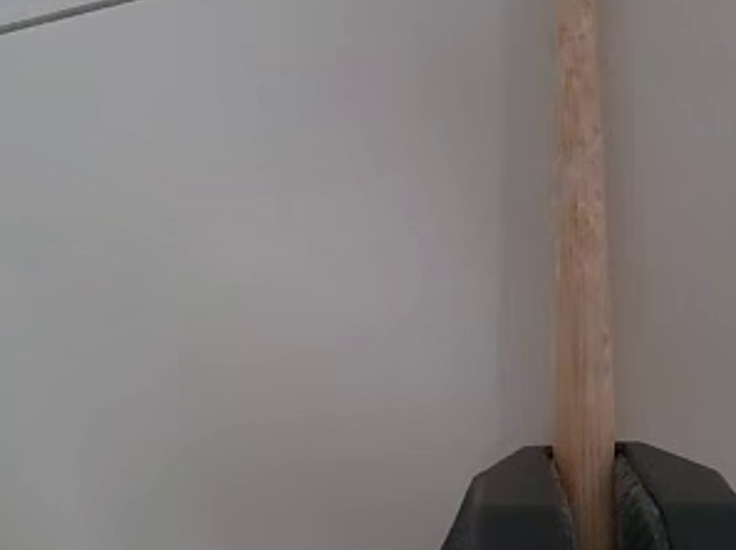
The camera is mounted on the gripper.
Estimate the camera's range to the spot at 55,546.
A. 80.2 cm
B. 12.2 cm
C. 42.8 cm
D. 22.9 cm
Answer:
B
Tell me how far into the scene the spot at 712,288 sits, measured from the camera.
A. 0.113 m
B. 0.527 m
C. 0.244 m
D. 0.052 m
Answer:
A
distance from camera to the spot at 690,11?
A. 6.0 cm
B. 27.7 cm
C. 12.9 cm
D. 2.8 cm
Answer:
C
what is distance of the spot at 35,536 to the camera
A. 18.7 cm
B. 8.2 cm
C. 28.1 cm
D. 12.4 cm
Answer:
D
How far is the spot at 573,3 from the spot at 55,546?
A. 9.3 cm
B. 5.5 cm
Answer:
A
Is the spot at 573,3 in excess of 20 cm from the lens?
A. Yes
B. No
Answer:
B
